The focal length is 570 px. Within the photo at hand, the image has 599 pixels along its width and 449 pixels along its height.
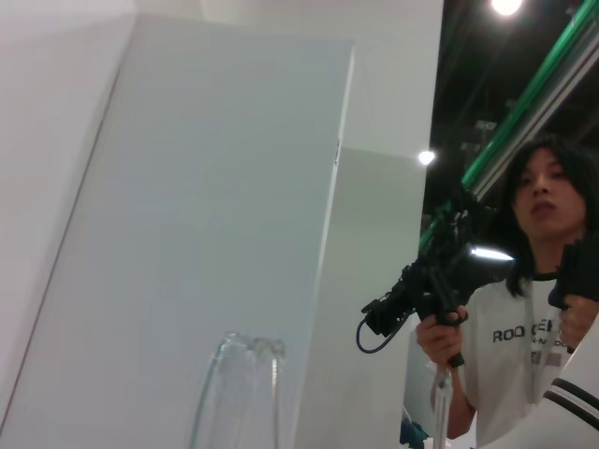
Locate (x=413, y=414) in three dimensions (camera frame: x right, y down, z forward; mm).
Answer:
(381, 600, 1828)

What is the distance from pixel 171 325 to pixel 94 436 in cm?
16.2

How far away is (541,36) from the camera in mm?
3866

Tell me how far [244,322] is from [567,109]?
436.2 cm

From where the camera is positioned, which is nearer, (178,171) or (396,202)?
(178,171)

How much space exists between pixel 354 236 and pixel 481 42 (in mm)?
2778

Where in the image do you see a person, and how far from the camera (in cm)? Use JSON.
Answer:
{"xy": [524, 310], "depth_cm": 110.2}

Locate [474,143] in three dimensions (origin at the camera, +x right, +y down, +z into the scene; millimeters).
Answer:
(1610, -746, 5115)

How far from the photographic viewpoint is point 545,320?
1.066m

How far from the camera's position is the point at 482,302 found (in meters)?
1.172

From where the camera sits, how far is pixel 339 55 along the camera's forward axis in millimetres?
956

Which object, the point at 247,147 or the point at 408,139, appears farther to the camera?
the point at 408,139

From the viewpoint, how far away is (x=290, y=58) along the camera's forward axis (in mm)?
949

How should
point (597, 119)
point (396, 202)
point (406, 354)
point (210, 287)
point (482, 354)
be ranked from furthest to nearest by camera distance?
point (597, 119), point (396, 202), point (406, 354), point (482, 354), point (210, 287)

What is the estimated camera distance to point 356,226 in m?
1.958

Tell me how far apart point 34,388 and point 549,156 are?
3.247 feet

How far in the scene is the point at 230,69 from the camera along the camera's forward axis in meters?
0.934

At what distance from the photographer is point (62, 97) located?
2.500 ft
